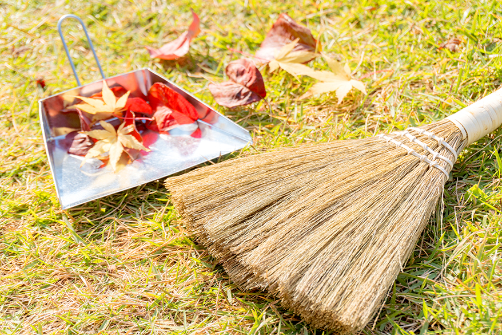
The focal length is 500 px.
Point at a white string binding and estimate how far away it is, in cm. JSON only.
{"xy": [414, 153], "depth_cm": 41.5}
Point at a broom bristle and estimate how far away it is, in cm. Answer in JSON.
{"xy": [319, 221], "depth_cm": 38.8}
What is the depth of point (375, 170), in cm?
41.0
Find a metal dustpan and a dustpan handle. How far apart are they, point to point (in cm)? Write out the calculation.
Metal dustpan: at (146, 164), depth ~ 48.5 cm
Dustpan handle: at (68, 51), depth ~ 52.6 cm
Offset across the image ~ 14.9 cm
Depth offset = 52.6 - 48.5 = 4.1 cm
Straight-line distance = sqrt(offset across the image**2 + depth offset**2) = sqrt(14.9**2 + 4.1**2) = 15.5 cm
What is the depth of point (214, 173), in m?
0.425
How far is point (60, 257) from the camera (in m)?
0.435
